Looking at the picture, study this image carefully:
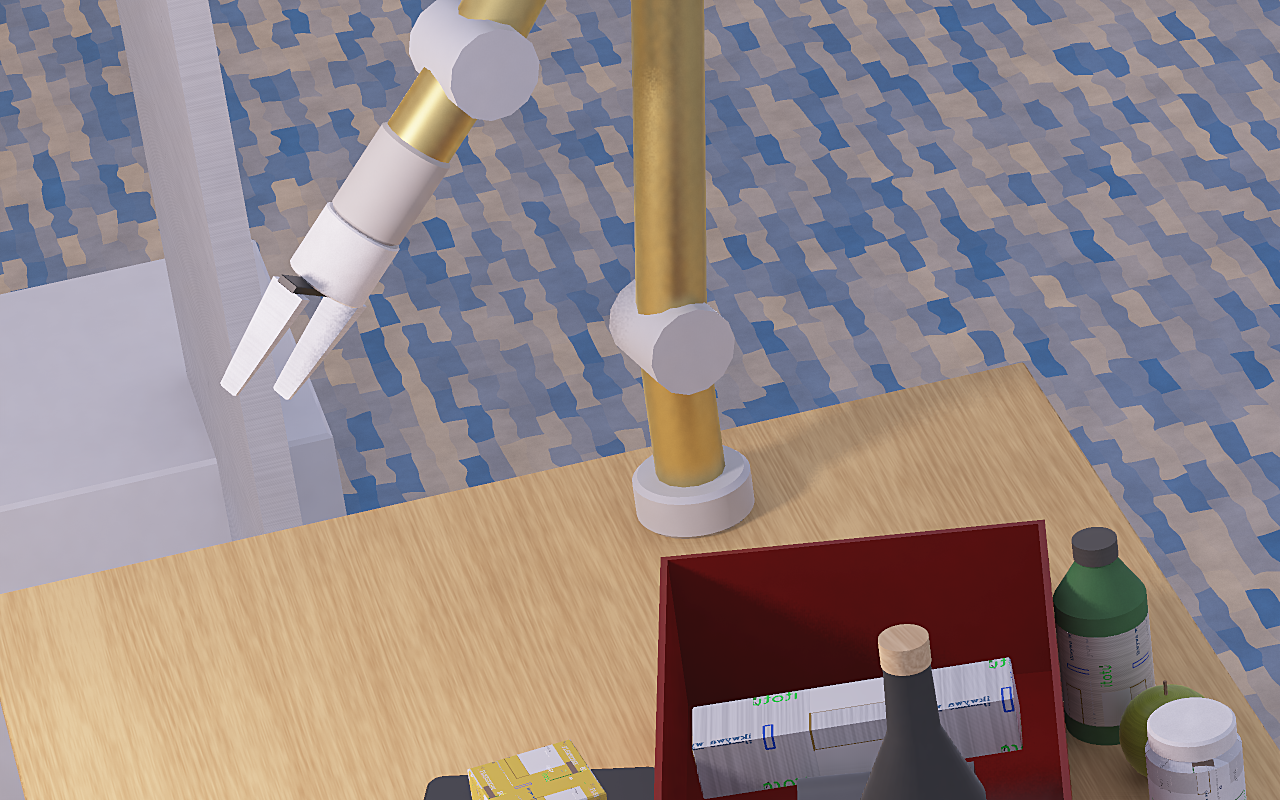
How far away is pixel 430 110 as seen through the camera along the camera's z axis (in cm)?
361.9

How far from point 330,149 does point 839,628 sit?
254.8 cm

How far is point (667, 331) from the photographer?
3780mm

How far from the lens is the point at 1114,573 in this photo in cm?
351.5

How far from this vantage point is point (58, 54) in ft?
21.04

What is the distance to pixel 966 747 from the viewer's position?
3401 millimetres

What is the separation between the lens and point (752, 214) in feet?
19.09

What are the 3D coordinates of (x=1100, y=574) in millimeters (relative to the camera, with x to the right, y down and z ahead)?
(303, 115, 3513)

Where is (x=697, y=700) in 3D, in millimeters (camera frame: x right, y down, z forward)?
(39, 206, 3659)

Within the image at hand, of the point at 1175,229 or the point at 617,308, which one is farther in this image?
the point at 1175,229

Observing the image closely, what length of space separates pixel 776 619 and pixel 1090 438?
1717 mm

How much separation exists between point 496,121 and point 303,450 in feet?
4.37

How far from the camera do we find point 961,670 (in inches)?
134.72

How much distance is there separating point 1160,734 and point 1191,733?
20mm

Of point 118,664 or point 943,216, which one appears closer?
point 118,664

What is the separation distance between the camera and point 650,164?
3.75 metres

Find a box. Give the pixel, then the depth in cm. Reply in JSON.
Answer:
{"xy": [843, 728], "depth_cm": 339.5}

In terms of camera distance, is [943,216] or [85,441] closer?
[85,441]
